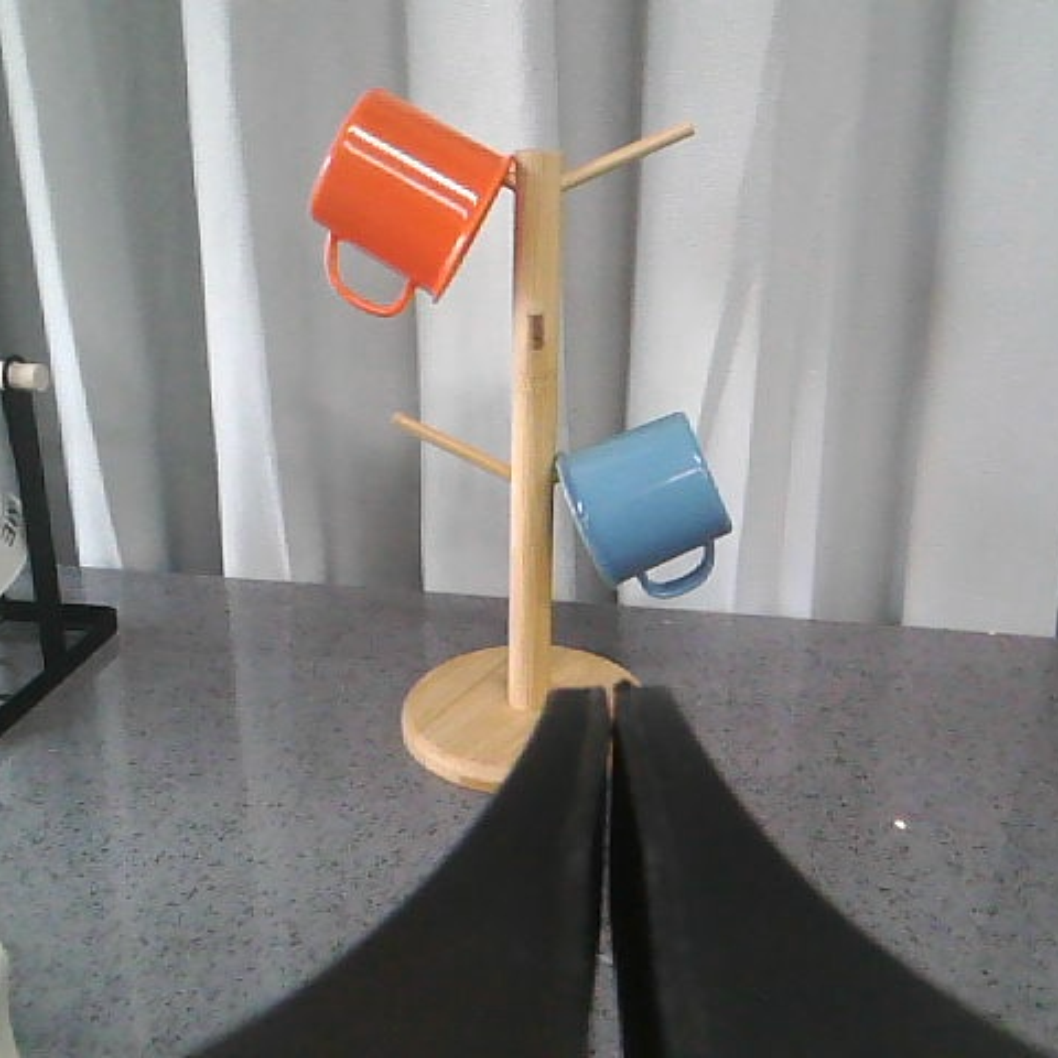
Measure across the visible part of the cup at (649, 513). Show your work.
Physical size ≈ 6.6 cm
Endpoints: (583, 538), (715, 489)
Size in pixels = √((715 − 583)² + (538 − 489)²) = 141 px
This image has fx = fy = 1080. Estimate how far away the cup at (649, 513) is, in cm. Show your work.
Depth = focal length × physical size ÷ size in pixels = 1080 × 6.6 ÷ 141 = 50.6 cm
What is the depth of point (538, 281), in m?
0.47
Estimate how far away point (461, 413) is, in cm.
69.8
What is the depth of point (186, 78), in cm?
64.0
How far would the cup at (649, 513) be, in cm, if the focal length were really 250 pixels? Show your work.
Depth = focal length × physical size ÷ size in pixels = 250 × 6.6 ÷ 141 = 11.7 cm
